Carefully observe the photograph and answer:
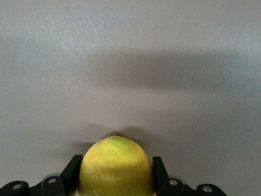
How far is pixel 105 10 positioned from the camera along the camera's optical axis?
14.1 cm

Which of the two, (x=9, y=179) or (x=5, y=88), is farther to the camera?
(x=9, y=179)

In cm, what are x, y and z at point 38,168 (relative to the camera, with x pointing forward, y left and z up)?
(17.2, 9.2, -7.0)

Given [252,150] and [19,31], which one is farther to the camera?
[252,150]

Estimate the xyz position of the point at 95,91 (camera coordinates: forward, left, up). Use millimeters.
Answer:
(155, 31, 5)

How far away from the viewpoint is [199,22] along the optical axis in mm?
142

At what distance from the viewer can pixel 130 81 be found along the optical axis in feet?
0.502

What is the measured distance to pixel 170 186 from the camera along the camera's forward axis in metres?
0.108

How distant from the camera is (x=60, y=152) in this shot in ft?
0.552

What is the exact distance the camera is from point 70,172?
0.129 meters

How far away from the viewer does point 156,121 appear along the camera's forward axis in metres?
0.160

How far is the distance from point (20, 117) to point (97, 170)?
0.093 meters

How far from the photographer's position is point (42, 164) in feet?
0.562

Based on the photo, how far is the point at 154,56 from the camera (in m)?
0.148

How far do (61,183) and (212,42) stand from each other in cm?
15.5

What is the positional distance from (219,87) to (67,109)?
13.6 cm

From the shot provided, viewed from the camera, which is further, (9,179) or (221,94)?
(9,179)

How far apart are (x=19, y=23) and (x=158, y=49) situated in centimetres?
11.5

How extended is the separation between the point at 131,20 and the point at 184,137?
0.367 feet

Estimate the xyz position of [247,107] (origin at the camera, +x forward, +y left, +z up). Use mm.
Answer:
(157, -104, -9)
